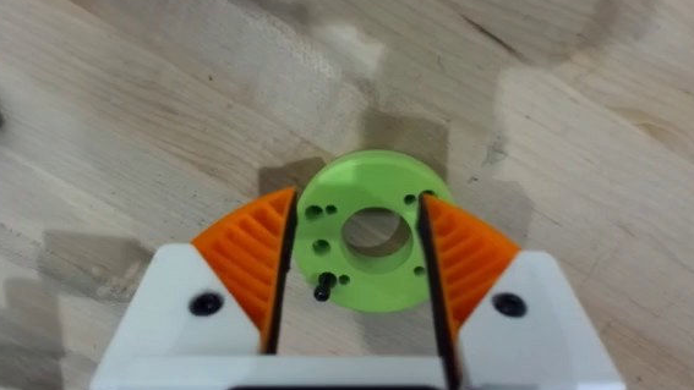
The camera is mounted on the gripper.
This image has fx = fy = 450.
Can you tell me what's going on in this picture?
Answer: A gripper with orange and white fingers is positioned around a round green part with holes in it, above a light wooden surface.
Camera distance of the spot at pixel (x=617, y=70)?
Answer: The spot at pixel (x=617, y=70) sits about 21.5 centimetres away.
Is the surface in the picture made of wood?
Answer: Yes, it has a visible wood grain.
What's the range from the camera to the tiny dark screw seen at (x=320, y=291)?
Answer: That's 23.4 centimetres.
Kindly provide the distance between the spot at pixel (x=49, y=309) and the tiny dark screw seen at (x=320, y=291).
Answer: I get 17.9 centimetres.
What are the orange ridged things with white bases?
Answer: The gripper's fingers.
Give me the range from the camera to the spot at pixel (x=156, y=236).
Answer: 25.9 centimetres or so.
